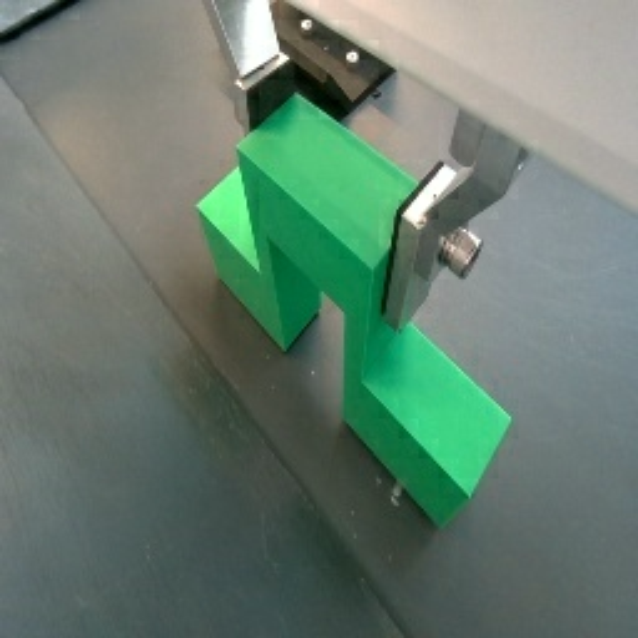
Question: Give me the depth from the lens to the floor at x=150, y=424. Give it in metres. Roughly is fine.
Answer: 0.16 m, roughly.

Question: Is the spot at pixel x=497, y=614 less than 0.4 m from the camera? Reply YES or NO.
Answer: YES

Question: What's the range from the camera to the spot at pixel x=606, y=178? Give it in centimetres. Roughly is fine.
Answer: Estimated at 6 cm.

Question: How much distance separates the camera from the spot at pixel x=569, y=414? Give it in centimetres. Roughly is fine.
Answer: About 20 cm.

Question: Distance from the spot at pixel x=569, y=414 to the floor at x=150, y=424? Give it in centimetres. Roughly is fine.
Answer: Approximately 20 cm.

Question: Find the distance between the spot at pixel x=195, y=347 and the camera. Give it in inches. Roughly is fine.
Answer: That's 9 in.

